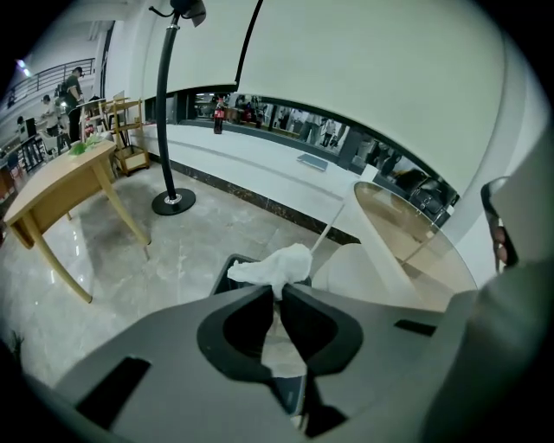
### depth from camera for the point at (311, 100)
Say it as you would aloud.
fifty-seven centimetres

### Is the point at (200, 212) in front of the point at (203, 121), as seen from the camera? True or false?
true

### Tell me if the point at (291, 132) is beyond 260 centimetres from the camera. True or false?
false

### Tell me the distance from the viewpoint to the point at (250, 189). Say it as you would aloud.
eighty-four centimetres

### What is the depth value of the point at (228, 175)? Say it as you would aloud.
eighty-four centimetres

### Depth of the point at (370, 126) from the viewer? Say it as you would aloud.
fifty-three centimetres

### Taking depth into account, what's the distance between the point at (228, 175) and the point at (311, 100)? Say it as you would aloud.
sixty-nine centimetres

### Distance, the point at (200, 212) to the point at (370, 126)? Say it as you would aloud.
one hundred ten centimetres

